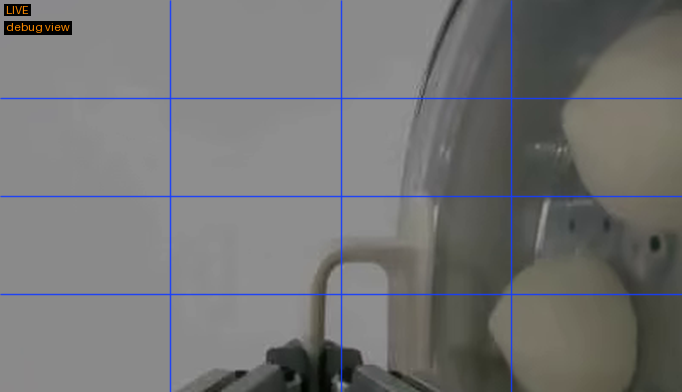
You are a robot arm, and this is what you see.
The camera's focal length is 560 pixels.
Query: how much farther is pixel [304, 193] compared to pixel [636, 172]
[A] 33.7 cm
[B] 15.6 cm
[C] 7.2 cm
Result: A
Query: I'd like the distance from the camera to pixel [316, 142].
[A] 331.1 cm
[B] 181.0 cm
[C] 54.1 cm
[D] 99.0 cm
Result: C
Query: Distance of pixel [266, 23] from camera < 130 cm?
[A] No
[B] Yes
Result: B
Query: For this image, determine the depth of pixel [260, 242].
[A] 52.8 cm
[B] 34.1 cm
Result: A
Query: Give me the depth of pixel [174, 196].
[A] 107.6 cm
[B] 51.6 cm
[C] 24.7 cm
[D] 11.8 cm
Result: B
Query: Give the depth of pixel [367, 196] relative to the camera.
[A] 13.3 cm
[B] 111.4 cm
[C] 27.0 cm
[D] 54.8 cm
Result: D
